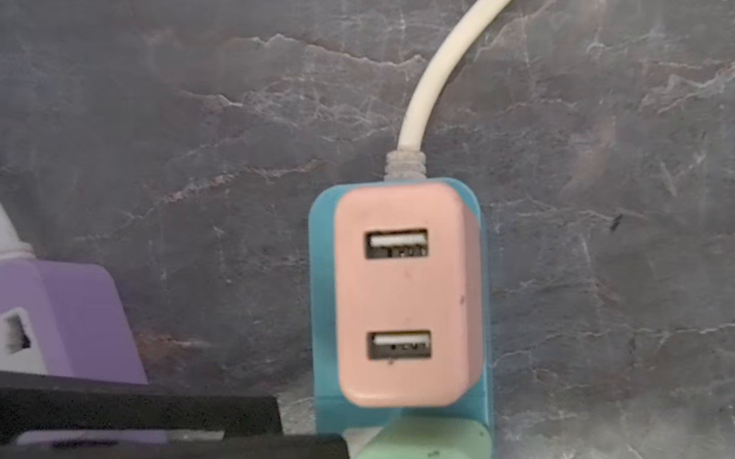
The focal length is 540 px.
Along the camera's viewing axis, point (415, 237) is 10.3 centimetres out.
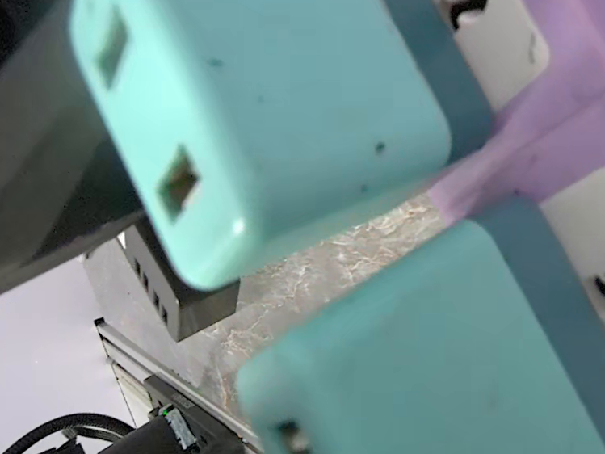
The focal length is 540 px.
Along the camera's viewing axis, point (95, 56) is 7.7 centimetres out.
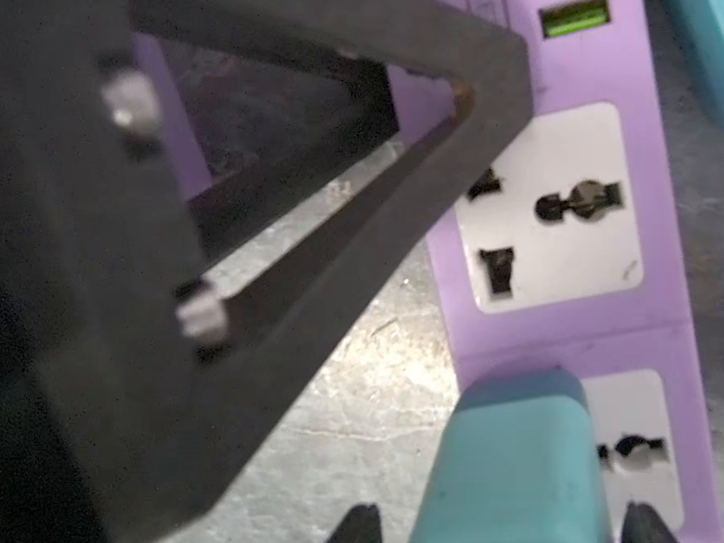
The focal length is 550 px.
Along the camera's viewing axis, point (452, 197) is 8.7 centimetres out.
